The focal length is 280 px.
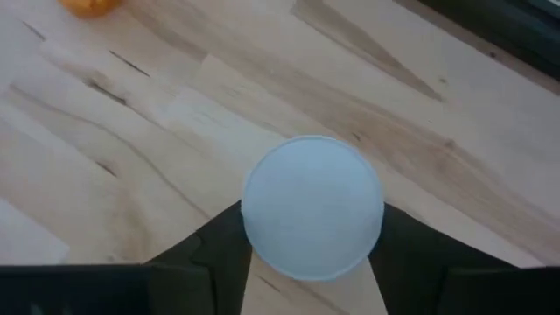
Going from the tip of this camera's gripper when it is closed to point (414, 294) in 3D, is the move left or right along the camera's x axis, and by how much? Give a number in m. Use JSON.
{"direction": "right", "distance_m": 0.022}

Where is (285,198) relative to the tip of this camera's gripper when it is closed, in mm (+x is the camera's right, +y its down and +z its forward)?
(-9, -7, -24)

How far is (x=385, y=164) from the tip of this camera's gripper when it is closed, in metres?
0.072

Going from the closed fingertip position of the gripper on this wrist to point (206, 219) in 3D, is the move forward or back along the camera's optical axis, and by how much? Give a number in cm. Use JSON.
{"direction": "forward", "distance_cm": 4.7}

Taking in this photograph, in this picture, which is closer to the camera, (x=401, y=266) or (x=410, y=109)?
(x=401, y=266)

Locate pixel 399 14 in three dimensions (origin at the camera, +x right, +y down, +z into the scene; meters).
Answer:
(0.073, -0.089, 0.173)

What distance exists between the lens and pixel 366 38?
0.560ft

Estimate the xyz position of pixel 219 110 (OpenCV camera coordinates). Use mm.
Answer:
(-36, -28, 164)

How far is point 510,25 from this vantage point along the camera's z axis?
0.528ft

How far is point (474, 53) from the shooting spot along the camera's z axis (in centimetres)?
16.9

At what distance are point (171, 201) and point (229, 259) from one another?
0.098m

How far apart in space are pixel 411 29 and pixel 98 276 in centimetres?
19.5

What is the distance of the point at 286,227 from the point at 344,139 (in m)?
0.090

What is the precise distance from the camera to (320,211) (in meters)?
0.084

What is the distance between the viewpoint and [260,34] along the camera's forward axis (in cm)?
17.1

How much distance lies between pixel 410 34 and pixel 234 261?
0.168 m

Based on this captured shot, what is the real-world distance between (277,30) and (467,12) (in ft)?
0.370

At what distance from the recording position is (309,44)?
0.558 ft

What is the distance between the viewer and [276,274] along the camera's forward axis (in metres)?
0.151

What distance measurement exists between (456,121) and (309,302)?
131mm

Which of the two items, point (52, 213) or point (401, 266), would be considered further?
point (52, 213)

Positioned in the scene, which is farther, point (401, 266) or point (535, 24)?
point (535, 24)

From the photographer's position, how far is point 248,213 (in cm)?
8.9

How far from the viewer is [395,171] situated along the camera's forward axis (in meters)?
0.159

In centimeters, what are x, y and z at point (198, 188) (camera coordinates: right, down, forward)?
(-4.6, 1.6, 15.8)
